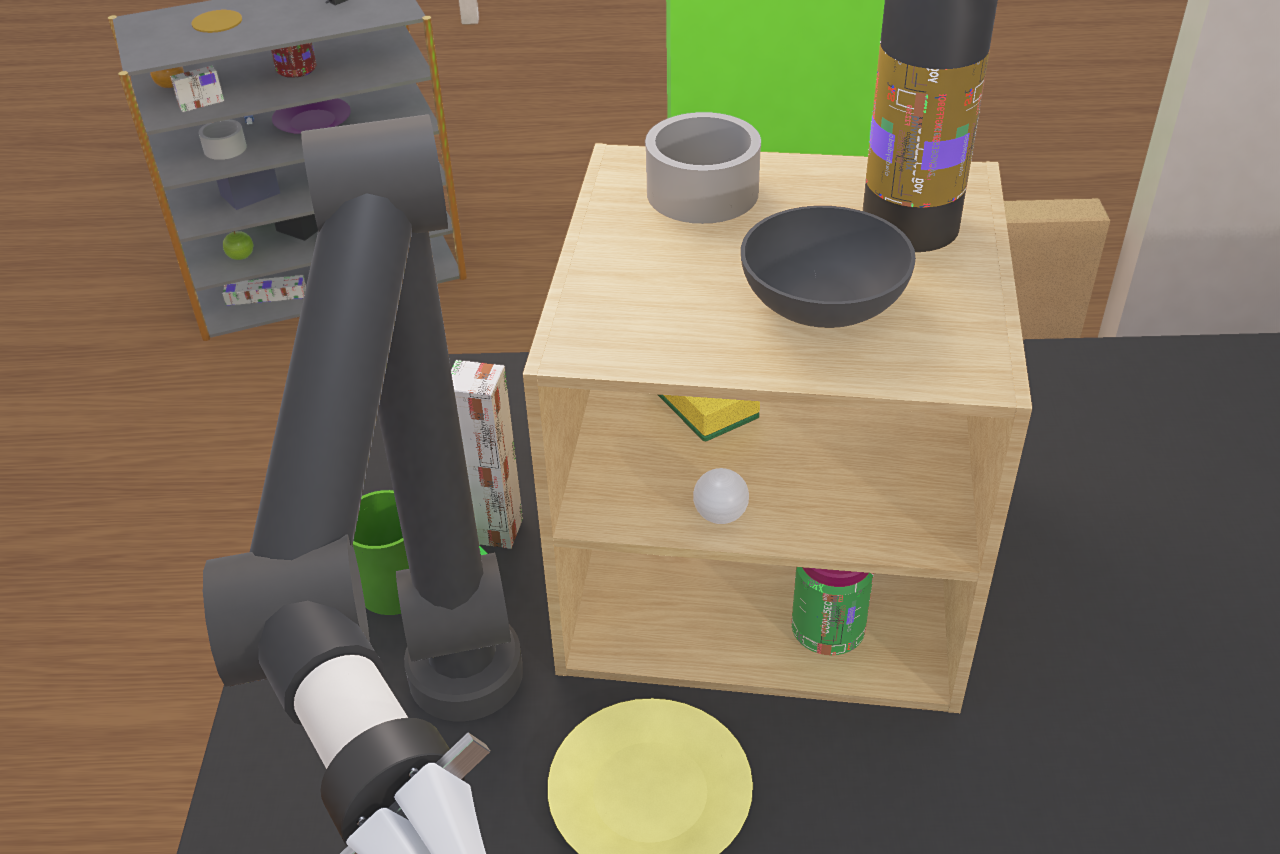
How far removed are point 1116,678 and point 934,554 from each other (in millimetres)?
247

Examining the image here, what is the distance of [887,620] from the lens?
1.133 m

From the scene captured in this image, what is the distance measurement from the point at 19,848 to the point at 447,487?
1510mm

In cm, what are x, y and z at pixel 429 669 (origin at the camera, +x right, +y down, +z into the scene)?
(-17.5, 20.1, 107.3)

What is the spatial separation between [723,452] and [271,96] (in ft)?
6.686

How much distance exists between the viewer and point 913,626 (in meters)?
1.127

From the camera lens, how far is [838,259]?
3.157ft

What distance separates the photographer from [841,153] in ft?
7.211

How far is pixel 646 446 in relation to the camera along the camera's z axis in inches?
42.07

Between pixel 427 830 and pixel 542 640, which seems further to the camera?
pixel 542 640

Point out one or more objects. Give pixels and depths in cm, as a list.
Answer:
- ball [721,496]: 97.2 cm
- jar [830,609]: 105.9 cm

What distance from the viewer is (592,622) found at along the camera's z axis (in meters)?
1.139

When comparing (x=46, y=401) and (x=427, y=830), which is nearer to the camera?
(x=427, y=830)

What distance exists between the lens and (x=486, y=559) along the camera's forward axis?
1041mm

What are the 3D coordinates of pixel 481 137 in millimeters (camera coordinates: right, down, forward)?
(-452, -825, 3687)

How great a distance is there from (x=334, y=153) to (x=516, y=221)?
8.488 ft

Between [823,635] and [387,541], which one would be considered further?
[387,541]

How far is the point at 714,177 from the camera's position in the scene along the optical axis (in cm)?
99.4
